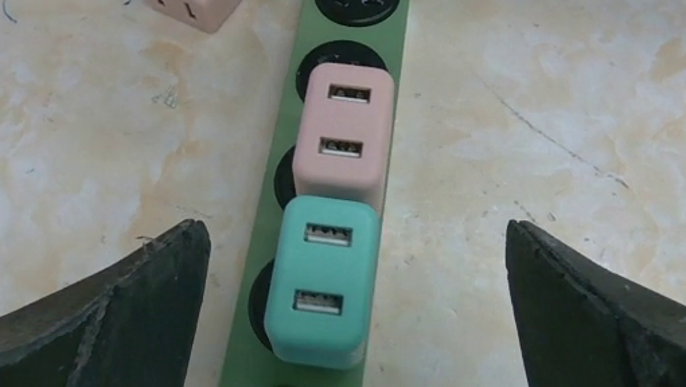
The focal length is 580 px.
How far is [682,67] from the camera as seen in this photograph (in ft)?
0.869

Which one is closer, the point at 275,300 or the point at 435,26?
the point at 275,300

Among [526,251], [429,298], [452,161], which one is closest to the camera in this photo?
[526,251]

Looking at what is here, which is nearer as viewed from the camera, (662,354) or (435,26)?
(662,354)

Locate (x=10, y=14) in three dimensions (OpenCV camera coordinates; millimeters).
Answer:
(-163, -88, 282)

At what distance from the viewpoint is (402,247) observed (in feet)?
0.766

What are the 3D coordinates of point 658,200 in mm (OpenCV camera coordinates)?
(132, 3, 239)

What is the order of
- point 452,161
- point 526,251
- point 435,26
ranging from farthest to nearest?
1. point 435,26
2. point 452,161
3. point 526,251

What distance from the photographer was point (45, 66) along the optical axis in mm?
269

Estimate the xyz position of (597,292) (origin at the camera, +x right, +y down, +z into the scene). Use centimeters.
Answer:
(4.3, 1.7, 9.7)

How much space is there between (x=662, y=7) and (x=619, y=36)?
32 millimetres

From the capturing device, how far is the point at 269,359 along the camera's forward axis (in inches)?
7.47

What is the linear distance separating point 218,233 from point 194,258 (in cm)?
9.8

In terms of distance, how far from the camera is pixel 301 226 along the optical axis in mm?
154

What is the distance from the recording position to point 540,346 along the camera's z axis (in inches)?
4.80

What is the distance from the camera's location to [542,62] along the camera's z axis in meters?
0.267

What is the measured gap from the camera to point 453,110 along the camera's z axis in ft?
0.845

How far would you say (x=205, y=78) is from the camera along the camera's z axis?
26.6 centimetres

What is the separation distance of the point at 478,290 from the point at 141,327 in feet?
0.490

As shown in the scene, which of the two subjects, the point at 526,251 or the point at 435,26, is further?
the point at 435,26

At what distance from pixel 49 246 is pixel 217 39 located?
4.62 inches

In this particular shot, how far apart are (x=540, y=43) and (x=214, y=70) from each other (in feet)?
0.505

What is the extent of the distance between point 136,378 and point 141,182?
0.154m
